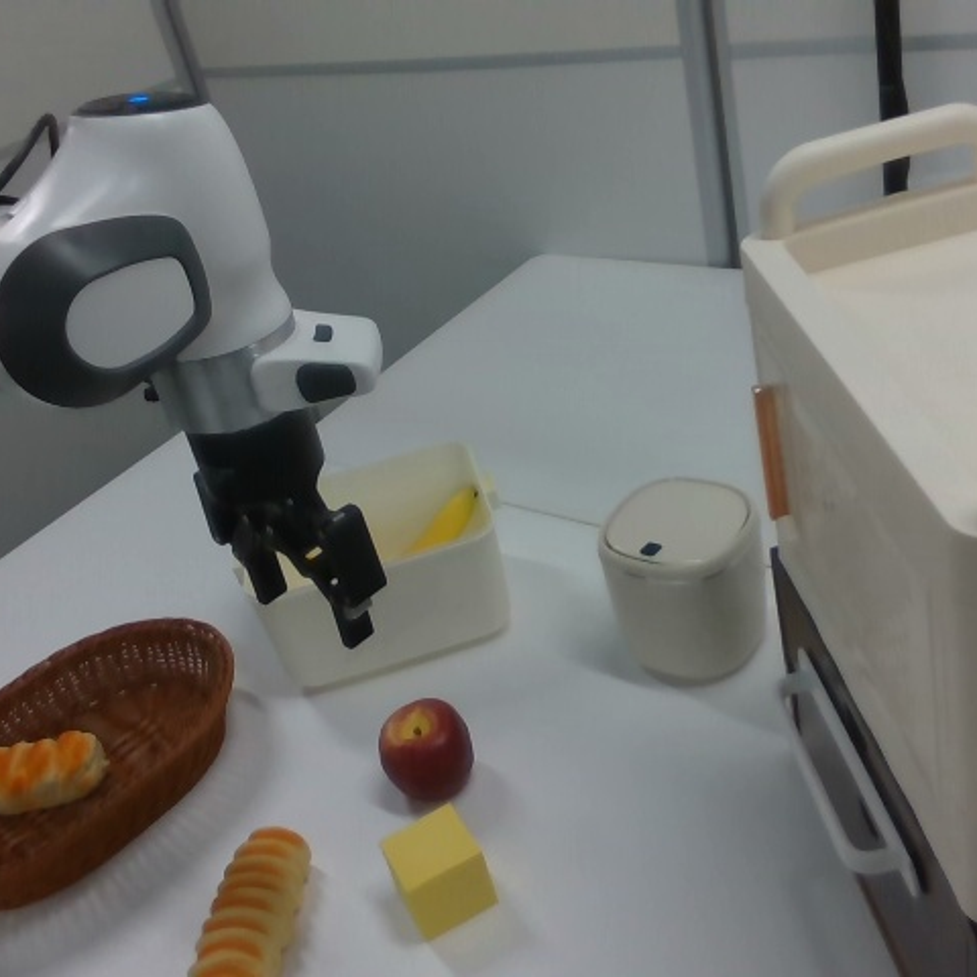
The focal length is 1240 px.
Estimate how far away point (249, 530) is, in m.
0.78
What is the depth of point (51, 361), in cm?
58.7
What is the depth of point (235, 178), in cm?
64.9
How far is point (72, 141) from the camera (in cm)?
61.8
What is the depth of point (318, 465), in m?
0.75
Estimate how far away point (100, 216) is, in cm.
60.1
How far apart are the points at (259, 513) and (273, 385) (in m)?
0.11
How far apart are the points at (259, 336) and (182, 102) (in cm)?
12.8
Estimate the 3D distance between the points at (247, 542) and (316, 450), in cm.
9.4
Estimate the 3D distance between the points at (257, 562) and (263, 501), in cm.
11.3
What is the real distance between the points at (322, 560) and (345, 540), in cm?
3.8
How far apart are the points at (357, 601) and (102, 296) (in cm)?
24.6
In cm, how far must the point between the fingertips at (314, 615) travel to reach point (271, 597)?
4.3
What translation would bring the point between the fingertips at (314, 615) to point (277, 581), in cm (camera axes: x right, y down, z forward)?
-2.9, -2.1, 2.6
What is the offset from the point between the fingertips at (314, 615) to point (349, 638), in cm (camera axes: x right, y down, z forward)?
2.8, 1.0, -4.2
